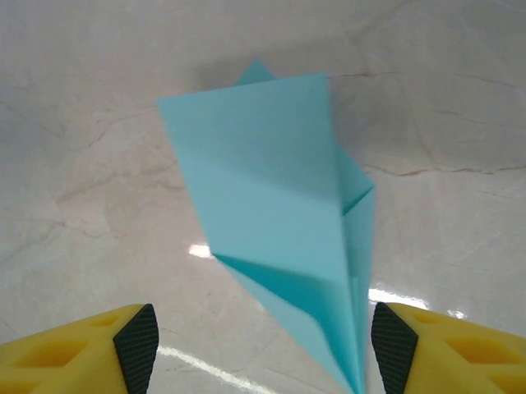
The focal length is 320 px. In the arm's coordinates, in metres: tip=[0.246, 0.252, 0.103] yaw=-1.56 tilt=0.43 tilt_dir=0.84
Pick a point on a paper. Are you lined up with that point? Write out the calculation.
Paper: at (283, 203)
Going straight down, the gripper lands at: (311, 244)
Gap right in the picture ≈ -0.013 m
Gap up in the picture ≈ 0.021 m
Picture right, in the arm's axes = (cos(yaw), sin(yaw)) = (cos(-1.56), sin(-1.56)) = (0.011, -1.000)
Picture up, in the arm's axes = (-sin(yaw), cos(yaw)) = (1.000, 0.011)
Move = gap right * picture right + gap up * picture up = -0.013 * (0.011, -1.000) + 0.021 * (1.000, 0.011) = (0.021, 0.013) m
Target = tip + move = (0.246, 0.252) + (0.021, 0.013) = (0.267, 0.265) m
Length of the move = sqrt(0.021^2 + 0.013^2) = 0.025 m
Lined up (within 0.02 m)? 0.025 >= 0.02, so no
